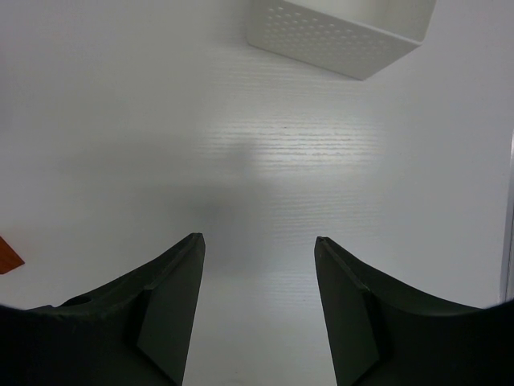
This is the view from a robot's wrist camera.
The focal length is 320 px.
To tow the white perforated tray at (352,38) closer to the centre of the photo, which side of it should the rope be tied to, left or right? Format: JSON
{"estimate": "left"}
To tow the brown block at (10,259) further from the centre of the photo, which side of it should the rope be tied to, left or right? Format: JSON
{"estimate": "left"}
